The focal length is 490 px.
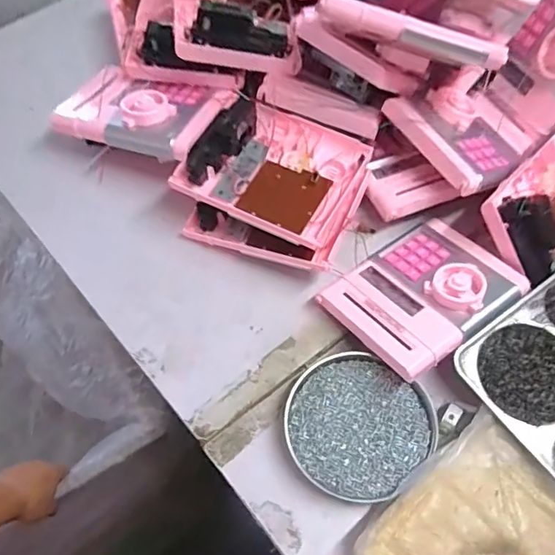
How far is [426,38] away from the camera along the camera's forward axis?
0.464 m

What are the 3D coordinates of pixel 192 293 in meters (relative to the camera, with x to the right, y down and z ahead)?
(-0.089, 0.022, 0.525)

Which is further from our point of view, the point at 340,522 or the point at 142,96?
the point at 142,96

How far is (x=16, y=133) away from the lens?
24.01 inches

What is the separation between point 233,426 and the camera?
17.58 inches

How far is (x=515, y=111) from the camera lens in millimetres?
604

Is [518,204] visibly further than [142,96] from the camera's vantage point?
No

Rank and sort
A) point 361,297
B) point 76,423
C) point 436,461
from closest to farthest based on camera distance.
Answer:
point 436,461 → point 361,297 → point 76,423

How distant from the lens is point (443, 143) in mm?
505

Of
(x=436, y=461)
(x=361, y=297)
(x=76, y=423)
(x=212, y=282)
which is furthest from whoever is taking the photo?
(x=76, y=423)

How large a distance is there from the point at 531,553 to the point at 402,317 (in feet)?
0.750

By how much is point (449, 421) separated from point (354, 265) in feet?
0.592

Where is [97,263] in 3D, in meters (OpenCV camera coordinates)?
(-0.191, -0.009, 0.539)

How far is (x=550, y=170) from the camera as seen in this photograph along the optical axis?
0.535 metres

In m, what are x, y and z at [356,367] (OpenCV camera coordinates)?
(0.076, 0.090, 0.464)

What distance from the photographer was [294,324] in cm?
49.3

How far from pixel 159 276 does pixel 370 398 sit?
10.09 inches

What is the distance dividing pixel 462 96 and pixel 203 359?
0.381 m

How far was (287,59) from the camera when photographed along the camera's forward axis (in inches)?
22.46

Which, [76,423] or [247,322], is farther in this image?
[76,423]

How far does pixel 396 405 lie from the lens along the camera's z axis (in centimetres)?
44.7

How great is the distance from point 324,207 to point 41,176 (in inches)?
12.65

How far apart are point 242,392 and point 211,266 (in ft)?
0.489
